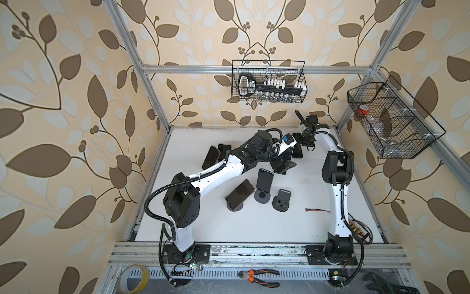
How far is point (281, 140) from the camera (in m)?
0.66
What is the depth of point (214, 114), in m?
1.19
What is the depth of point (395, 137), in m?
0.76
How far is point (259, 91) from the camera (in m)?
0.89
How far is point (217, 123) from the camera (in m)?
1.25
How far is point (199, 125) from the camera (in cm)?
125.9
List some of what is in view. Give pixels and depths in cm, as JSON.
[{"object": "green phone", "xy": [266, 177], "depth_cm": 79.4}, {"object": "black phone", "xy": [236, 197], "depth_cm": 85.4}, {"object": "red capped item in basket", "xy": [363, 109], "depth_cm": 88.8}, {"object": "black socket tool set", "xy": [248, 86], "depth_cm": 86.2}, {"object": "round black stand", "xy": [277, 202], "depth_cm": 84.5}]
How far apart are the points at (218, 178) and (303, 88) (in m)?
0.60
